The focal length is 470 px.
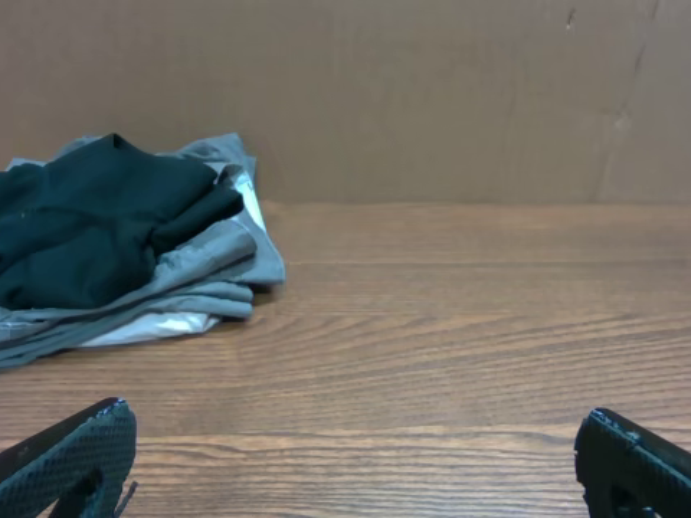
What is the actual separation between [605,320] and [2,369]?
0.478m

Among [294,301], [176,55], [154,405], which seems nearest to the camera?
[154,405]

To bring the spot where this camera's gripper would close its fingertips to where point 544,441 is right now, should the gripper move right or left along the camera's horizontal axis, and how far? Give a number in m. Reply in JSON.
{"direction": "right", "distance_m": 0.124}

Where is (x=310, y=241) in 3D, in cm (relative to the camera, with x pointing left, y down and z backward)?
(3.9, -2.0, -52.0)

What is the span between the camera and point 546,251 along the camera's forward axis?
1.639 ft

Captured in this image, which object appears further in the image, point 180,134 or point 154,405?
point 180,134

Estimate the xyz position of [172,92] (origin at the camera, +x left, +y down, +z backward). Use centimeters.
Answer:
(19.7, -18.9, -53.7)

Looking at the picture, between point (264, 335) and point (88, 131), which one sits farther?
point (88, 131)

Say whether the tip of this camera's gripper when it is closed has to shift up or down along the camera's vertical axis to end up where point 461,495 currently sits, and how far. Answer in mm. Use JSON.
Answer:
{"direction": "down", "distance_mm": 100}

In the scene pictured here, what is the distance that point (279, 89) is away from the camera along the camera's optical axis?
0.539 metres

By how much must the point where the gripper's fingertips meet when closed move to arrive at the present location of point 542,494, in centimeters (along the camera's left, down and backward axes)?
(-10.9, 10.0, -16.4)

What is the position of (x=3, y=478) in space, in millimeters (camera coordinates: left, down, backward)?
(46, 29, -63)

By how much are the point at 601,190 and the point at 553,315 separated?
0.308 metres

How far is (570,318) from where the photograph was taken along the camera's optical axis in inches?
15.56

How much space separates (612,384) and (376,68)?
15.71 inches

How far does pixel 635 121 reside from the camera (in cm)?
57.0

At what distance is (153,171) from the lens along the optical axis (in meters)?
0.400

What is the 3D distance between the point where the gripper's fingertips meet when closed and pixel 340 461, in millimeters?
205

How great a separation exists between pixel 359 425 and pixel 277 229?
0.962ft

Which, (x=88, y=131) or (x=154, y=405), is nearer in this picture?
(x=154, y=405)

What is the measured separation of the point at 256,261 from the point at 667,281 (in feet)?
1.298

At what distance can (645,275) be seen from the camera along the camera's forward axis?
0.455m

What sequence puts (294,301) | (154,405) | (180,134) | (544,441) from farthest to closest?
(180,134), (294,301), (154,405), (544,441)

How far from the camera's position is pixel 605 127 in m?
0.572

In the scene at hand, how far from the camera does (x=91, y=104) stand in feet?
1.775

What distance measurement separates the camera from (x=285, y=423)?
0.304 metres

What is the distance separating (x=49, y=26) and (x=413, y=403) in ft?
1.727
